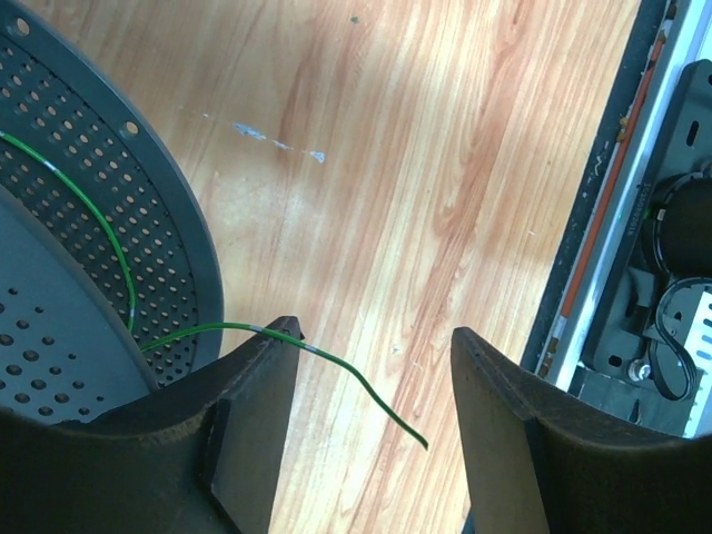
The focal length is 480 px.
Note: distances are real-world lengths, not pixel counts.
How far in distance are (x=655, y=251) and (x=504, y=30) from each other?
0.153 metres

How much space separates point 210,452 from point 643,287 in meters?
0.287

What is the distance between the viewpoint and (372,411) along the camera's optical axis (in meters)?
0.245

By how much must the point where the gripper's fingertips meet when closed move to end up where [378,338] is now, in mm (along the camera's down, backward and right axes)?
(16, -93, 6)

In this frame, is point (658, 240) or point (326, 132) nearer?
point (326, 132)

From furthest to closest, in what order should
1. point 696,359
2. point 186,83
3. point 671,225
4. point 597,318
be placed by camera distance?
point 696,359
point 597,318
point 671,225
point 186,83

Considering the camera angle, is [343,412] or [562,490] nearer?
[562,490]

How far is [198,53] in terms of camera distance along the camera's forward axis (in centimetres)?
20.4

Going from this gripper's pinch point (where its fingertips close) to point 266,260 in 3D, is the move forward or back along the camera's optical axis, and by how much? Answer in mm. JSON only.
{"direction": "forward", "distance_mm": 72}

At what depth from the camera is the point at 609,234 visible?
0.933ft

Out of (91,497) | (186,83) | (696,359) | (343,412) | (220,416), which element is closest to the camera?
(91,497)

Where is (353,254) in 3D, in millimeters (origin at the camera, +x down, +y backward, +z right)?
(-6, -234, -1)

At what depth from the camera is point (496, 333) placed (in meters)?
0.263

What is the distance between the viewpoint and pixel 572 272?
0.286 meters

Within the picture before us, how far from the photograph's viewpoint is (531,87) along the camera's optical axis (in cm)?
25.4

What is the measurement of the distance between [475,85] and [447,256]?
89 millimetres

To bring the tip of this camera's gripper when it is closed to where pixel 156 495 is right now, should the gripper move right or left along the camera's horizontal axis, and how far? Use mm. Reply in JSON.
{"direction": "left", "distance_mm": 30}

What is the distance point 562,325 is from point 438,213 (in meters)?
0.113

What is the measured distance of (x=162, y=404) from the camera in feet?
0.269

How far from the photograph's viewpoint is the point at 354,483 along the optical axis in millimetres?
246

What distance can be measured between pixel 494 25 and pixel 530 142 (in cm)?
6.3

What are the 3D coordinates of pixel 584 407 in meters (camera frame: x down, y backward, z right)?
(0.025, -0.084, 0.041)

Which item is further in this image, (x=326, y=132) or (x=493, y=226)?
(x=493, y=226)

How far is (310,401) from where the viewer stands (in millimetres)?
234

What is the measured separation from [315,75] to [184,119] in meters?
0.061

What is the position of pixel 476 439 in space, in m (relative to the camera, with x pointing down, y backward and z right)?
(0.039, -0.105, 0.027)

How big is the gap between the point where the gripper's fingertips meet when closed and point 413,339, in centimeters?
10.3
